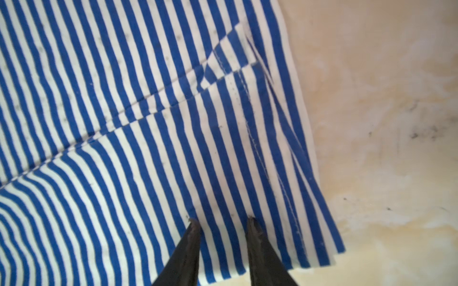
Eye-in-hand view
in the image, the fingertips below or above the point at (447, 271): above
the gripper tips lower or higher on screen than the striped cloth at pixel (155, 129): lower
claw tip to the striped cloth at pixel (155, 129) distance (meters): 0.067
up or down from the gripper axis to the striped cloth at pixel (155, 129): up
